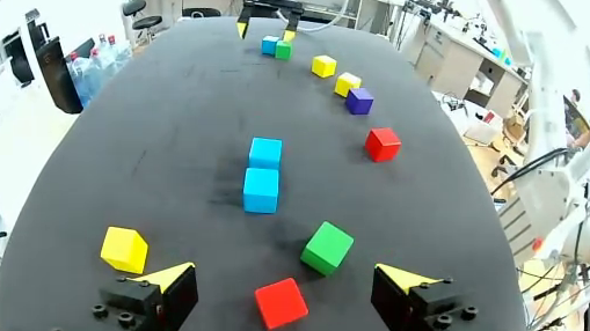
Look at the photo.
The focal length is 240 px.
- If a caption for this image read 'the yellow cube located at column 124, row 251 is on the left, the green cube located at column 330, row 243 is on the right', would the caption contain an error?
- no
- Suppose the camera faces due south. Is the yellow cube located at column 124, row 251 on the west or east side of the green cube located at column 330, row 243?
- east
